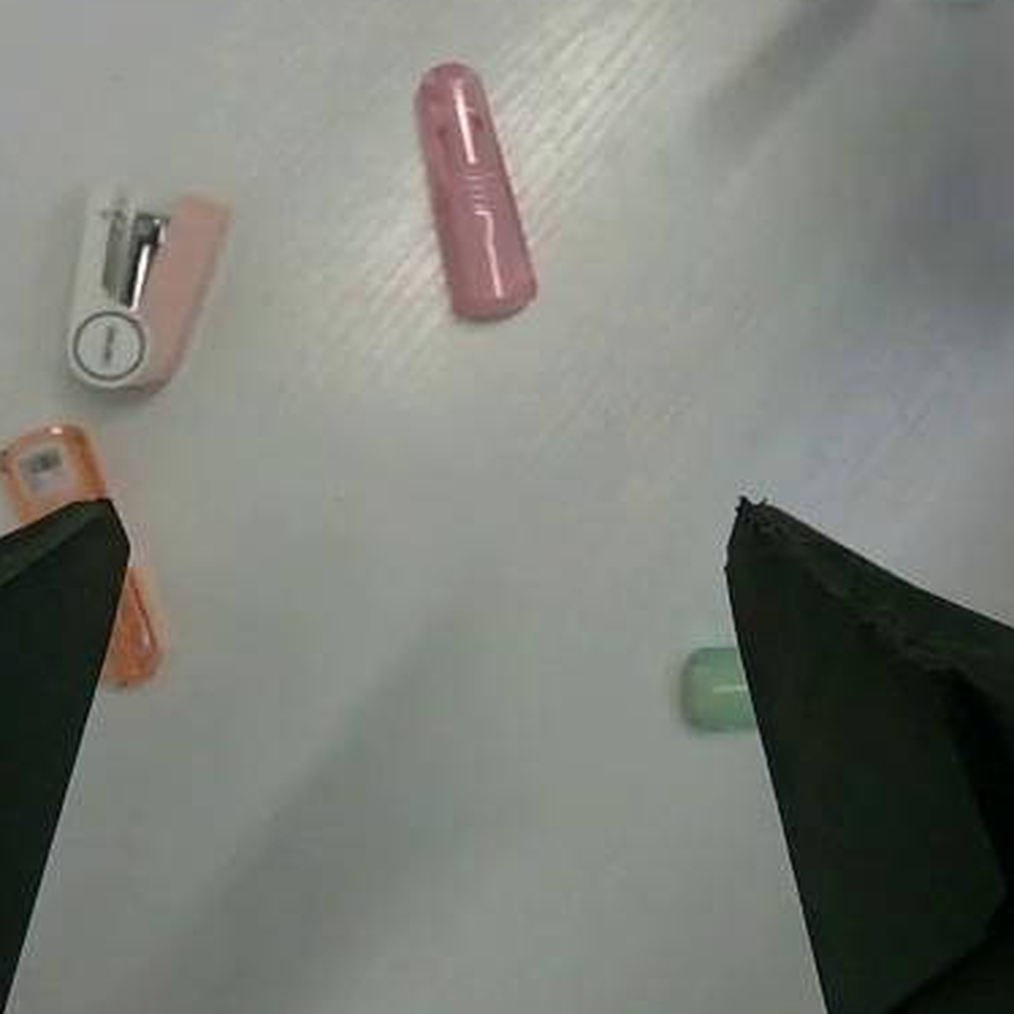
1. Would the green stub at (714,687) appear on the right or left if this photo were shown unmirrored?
Right.
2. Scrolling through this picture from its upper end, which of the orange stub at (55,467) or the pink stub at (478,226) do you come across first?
The pink stub.
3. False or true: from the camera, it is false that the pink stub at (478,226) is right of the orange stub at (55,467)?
False.
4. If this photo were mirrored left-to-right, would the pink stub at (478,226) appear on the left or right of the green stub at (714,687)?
Right.
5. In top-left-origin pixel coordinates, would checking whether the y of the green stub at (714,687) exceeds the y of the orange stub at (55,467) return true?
Yes.
